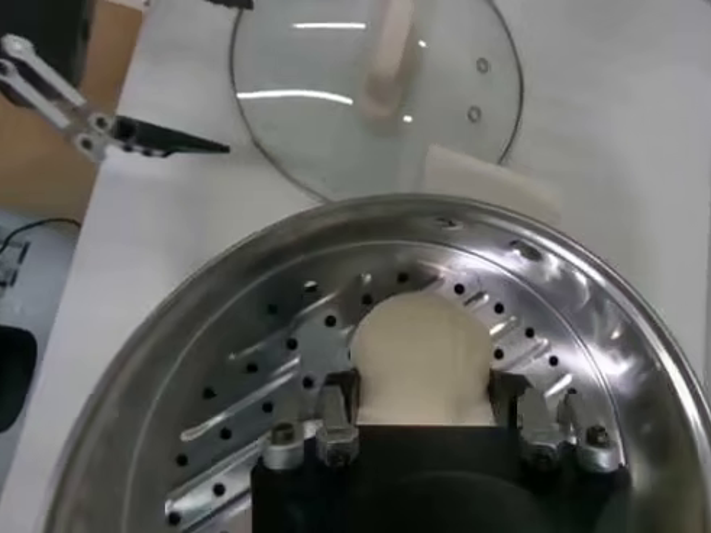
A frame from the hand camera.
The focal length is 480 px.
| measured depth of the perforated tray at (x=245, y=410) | 25.9 cm |
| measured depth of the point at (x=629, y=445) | 23.8 cm |
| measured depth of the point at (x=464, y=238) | 24.3 cm |
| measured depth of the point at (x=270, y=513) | 12.7 cm |
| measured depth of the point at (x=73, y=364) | 39.6 cm |
